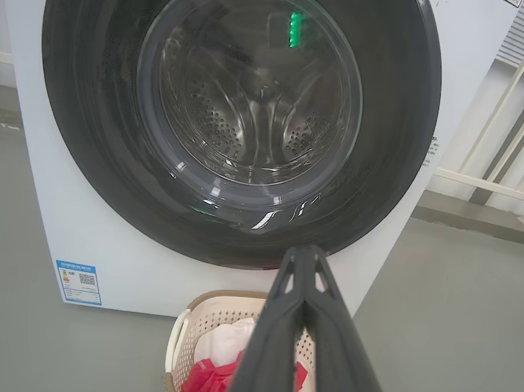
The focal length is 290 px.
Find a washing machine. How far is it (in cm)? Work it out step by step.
Location: (241, 122)
Opposite edges: (30, 157), (439, 157)
Apparent span = 439 - 30 = 409 px
Real span ≈ 60.2 cm
Depth = focal length × real span / apparent span = 290 × 60.2 / 409 = 42.7 cm
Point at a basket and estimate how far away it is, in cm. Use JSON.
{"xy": [220, 307], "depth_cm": 53.9}
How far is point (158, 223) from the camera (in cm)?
43.5
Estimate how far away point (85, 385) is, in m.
0.458
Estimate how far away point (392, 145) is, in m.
0.393
